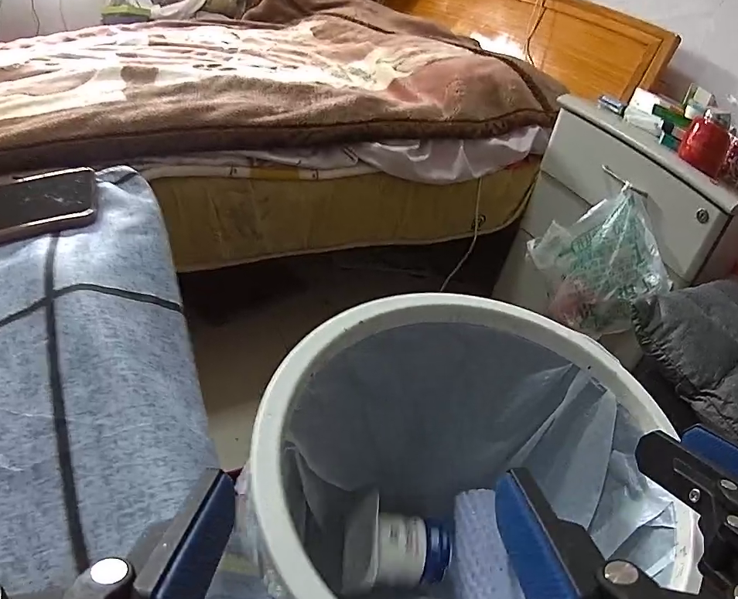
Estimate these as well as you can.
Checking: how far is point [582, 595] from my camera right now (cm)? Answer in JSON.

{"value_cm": 6.3}

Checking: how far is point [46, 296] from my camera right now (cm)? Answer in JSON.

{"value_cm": 21.6}

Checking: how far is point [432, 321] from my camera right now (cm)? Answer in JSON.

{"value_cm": 28.7}

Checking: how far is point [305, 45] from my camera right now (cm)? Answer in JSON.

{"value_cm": 139.1}

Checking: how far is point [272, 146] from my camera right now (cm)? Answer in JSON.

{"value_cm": 70.3}

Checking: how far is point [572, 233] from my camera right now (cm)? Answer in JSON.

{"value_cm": 77.9}

